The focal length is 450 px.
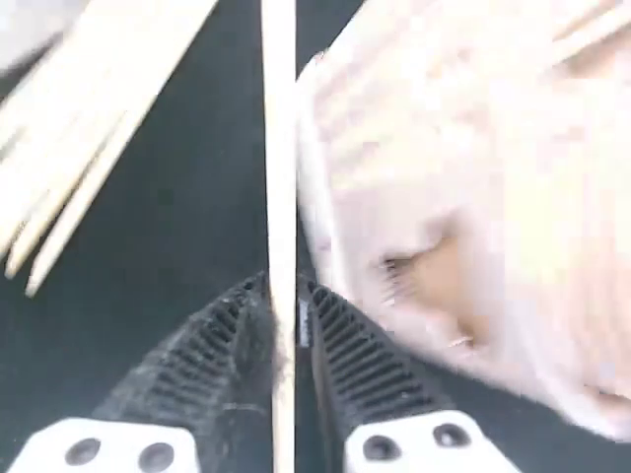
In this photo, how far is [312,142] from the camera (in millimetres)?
232

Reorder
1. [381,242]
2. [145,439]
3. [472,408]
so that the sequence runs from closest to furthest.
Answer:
[145,439]
[381,242]
[472,408]

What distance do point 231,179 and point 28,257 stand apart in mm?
102

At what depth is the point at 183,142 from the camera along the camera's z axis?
233 millimetres

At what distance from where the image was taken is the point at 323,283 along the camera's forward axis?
0.814 ft

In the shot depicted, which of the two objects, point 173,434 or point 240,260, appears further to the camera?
point 240,260

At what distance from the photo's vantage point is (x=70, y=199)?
216mm

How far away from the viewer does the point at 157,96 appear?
0.757 feet

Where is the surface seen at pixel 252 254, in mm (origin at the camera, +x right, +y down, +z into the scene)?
(-31, 13, 238)

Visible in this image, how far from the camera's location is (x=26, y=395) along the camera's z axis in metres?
0.21

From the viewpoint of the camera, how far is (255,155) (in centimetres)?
24.2

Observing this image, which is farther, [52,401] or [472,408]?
[472,408]

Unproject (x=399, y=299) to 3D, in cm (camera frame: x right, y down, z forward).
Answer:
(3.9, 3.0, 19.3)

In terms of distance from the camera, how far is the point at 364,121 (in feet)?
0.59

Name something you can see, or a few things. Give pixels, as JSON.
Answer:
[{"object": "single chopstick", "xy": [281, 148]}, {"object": "basket", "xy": [473, 177]}]

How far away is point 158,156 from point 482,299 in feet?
0.55

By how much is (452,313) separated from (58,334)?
178 mm
